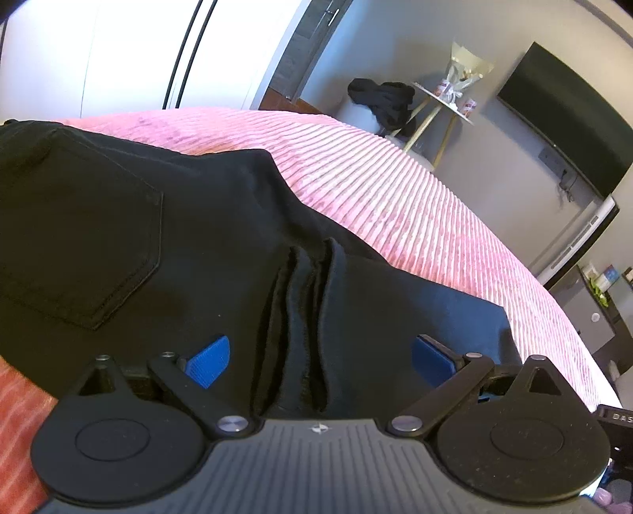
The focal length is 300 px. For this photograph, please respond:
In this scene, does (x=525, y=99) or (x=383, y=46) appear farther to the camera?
(x=383, y=46)

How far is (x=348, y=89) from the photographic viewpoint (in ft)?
6.276

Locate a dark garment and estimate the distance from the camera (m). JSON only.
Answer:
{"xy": [384, 102], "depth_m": 1.850}

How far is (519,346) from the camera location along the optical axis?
397 millimetres

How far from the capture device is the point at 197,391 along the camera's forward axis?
2.99 inches

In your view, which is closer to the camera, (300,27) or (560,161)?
(560,161)

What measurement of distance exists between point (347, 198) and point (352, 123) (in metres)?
1.832

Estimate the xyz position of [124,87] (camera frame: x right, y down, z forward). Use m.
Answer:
(-0.771, -0.729, 0.798)

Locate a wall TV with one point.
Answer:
[566, 114]

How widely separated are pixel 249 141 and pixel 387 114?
1830 millimetres

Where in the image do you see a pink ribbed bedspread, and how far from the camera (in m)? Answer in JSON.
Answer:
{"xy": [396, 189], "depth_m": 0.562}

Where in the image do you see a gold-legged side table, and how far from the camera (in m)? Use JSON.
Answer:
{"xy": [444, 105], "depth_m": 1.648}

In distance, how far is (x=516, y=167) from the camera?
1.695m

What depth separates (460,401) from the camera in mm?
72

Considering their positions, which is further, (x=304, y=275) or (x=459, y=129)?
(x=459, y=129)

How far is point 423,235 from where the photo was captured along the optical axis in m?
0.483

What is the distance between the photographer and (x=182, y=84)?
1025mm

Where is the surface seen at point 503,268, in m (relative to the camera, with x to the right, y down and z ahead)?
(0.404, -0.015, 0.587)

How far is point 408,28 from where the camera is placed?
1.646 m

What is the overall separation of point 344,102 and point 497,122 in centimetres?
117.3

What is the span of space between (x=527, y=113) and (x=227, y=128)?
6.665 feet
